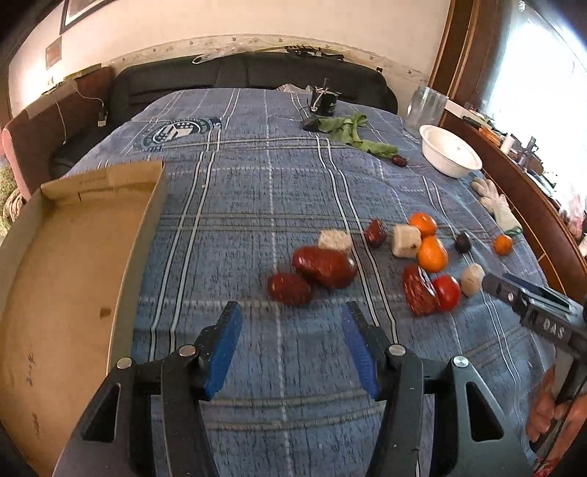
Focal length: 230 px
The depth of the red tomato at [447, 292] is 14.9 centimetres.
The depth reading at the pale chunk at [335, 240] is 17.5 centimetres.
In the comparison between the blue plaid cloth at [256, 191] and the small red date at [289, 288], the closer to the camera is the small red date.
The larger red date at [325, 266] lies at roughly 15.0 centimetres from the camera.
